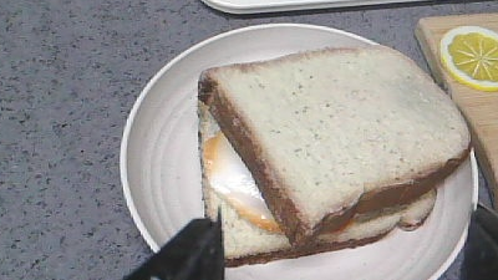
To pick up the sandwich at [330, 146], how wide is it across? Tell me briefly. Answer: roughly 15.3 centimetres
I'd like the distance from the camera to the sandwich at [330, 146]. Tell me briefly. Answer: Approximately 31.1 centimetres.
